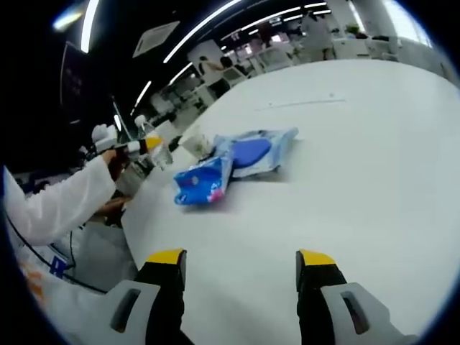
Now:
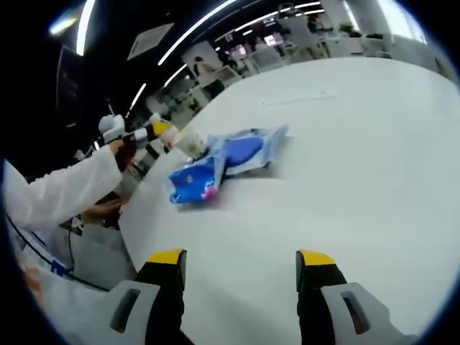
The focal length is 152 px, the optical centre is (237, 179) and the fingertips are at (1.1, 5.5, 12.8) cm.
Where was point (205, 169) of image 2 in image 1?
[212, 170]
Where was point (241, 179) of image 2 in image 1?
[248, 182]
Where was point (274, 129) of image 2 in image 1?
[282, 131]
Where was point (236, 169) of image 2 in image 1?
[243, 171]
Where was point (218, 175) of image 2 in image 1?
[225, 178]
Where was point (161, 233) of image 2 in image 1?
[165, 234]
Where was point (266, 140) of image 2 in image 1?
[275, 143]
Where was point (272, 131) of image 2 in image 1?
[280, 134]
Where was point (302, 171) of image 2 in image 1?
[311, 176]
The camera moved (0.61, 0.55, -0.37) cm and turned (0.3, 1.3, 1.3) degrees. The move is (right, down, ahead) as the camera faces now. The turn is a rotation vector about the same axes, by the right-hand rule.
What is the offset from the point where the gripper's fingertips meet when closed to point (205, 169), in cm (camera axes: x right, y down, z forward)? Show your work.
Same point in image 1: (212, 170)
Lens distortion: small
Without the rotation = (212, 170) rotated by (-0.3, -1.3, -1.3) degrees = (208, 171)
Disparity in x = 208 - 205 = 3 px, too small to triangulate
Depth ≈ 27.7 cm
Right of the camera = (x - centre x) * depth / focal length = (205 - 237) * 27.7 / 152 = -5.8 cm
Down from the camera = (y - centre y) * depth / focal length = (169 - 179) * 27.7 / 152 = -1.8 cm
Offset = (right, down, depth) - fingertips = (-5.8, -1.8, 27.7) - (1.1, 5.5, 12.8) = (-6.9, -7.3, 14.9) cm
Is that point where the fingertips would close? no
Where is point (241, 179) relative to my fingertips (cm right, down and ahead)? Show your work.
Same point in image 1: (248, 182)
Lens distortion: small
Without the rotation = (248, 182) rotated by (-0.3, -1.3, -1.3) degrees = (245, 183)
Disparity in x = 245 - 241 = 4 px, too small to triangulate
Depth ≈ 27.3 cm
Right of the camera = (x - centre x) * depth / focal length = (241 - 237) * 27.3 / 152 = 0.7 cm
Down from the camera = (y - centre y) * depth / focal length = (179 - 179) * 27.3 / 152 = 0.0 cm
Offset = (right, down, depth) - fingertips = (0.7, 0.0, 27.3) - (1.1, 5.5, 12.8) = (-0.4, -5.5, 14.5) cm
Is that point where the fingertips would close? no
